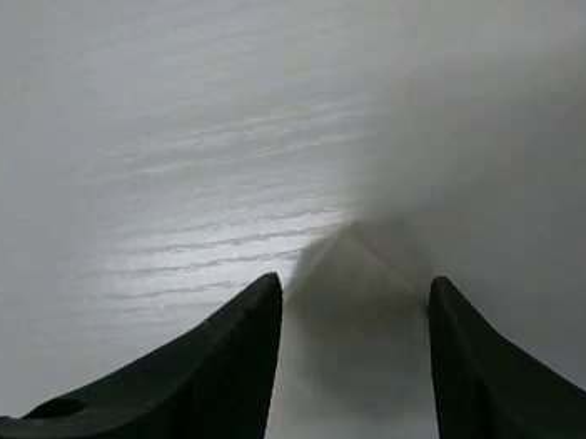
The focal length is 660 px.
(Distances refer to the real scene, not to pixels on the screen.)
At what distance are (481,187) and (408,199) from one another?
0.055 feet

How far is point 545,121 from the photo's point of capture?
0.446ft

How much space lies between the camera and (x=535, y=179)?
13.9cm

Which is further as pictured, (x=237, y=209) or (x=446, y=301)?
(x=237, y=209)

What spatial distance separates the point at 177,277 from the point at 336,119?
0.056m

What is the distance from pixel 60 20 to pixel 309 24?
0.207 feet

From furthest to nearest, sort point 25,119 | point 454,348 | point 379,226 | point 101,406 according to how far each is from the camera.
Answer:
point 25,119, point 379,226, point 454,348, point 101,406

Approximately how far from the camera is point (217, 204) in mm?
162

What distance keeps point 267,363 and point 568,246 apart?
69 millimetres

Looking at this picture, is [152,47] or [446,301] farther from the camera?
[152,47]

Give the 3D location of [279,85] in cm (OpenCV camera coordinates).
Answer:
(-0.3, -3.1, 15.3)

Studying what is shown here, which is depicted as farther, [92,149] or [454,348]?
[92,149]

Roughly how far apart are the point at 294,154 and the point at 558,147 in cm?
6.0

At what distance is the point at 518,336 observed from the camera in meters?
0.145

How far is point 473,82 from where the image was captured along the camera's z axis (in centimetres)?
13.9

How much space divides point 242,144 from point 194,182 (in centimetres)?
1.6

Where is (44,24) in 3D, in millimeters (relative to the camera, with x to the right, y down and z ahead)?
(-61, -48, 169)

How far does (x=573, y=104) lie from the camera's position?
0.134m

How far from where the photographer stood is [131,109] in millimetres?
165

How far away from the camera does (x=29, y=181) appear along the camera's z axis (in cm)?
17.7

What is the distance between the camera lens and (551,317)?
0.142m

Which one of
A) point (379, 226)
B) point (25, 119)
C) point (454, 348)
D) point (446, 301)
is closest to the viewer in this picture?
point (454, 348)

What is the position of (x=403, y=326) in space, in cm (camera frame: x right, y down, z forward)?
(2.6, 2.5, 15.3)
